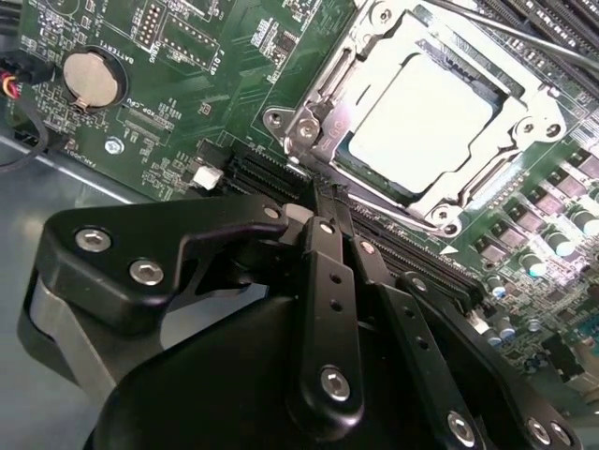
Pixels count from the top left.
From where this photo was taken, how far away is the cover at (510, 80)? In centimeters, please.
13.4

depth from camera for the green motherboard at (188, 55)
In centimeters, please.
13.6

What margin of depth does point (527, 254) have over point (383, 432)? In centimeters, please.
11.0

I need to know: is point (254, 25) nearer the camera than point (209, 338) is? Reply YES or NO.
NO

